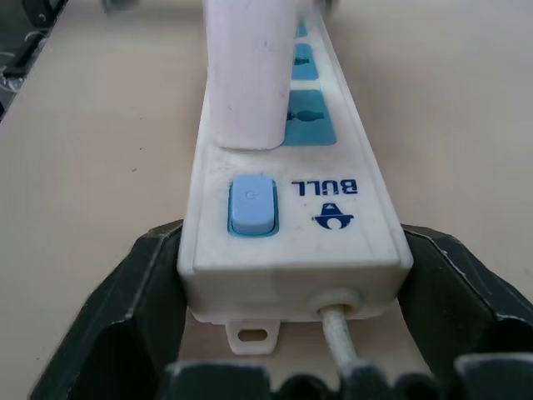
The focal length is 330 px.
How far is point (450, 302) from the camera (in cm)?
6.6
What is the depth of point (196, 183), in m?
0.089
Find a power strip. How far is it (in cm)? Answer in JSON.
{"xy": [293, 233], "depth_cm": 7.9}
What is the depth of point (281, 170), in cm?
9.3
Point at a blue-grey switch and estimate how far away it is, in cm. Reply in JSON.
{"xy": [252, 210], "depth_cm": 7.9}
